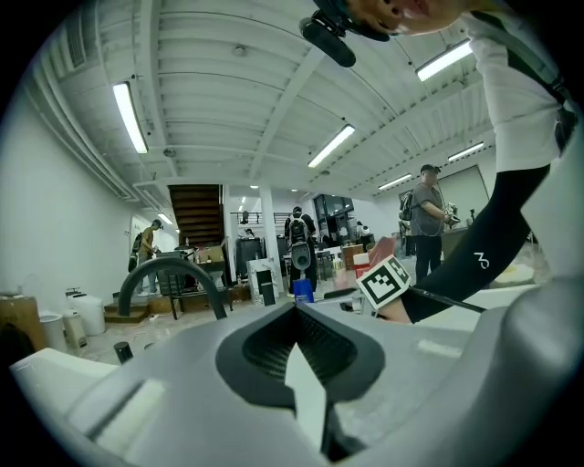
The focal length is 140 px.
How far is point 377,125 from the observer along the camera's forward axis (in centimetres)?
190.4

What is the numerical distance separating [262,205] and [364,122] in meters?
2.664

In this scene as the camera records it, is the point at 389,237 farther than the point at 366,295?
Yes

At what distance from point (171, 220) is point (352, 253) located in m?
6.008

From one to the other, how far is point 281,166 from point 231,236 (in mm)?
1958

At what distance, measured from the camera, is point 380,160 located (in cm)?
304.2

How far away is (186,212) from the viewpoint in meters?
3.017

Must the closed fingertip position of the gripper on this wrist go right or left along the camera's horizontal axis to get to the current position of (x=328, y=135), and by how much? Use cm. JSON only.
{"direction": "right", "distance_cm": 63.5}

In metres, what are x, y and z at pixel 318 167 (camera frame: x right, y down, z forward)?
(0.596, -1.672, 3.212)

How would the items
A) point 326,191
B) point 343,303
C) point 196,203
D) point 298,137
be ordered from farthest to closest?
point 326,191, point 196,203, point 298,137, point 343,303

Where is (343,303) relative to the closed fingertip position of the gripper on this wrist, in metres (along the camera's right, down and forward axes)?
(0.094, 0.089, 0.149)

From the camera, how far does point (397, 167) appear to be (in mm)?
3317

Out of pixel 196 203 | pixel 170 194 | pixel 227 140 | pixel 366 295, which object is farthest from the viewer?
pixel 196 203

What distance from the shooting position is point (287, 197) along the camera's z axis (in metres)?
4.950

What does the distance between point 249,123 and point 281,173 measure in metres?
1.626

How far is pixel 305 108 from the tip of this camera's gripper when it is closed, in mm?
2408

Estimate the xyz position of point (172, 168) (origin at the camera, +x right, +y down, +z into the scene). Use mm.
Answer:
(-2240, -1226, 1922)

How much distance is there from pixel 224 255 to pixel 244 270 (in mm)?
542

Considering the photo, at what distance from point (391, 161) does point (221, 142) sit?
4.072 m

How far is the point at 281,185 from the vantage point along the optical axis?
11.266 ft

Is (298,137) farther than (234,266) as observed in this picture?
No

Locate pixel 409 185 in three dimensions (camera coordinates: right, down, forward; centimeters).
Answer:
(425.4, -180.6, 407.5)

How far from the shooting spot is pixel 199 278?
0.777 feet

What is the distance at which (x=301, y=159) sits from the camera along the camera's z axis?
2829 mm

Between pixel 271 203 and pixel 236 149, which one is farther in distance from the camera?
pixel 271 203

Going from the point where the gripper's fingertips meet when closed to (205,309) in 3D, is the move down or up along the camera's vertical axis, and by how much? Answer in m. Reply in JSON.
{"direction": "down", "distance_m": 1.251}

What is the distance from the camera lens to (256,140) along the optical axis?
2117mm
